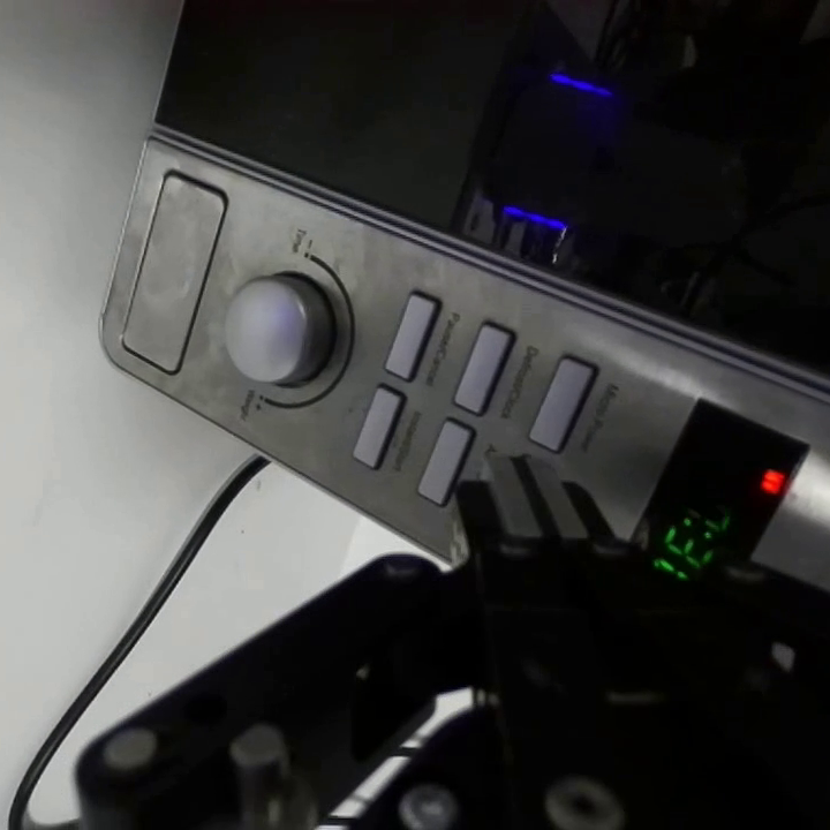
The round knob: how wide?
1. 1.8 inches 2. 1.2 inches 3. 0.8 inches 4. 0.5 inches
2
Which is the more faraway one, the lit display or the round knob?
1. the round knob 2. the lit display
1
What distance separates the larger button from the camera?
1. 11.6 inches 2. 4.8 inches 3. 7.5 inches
3
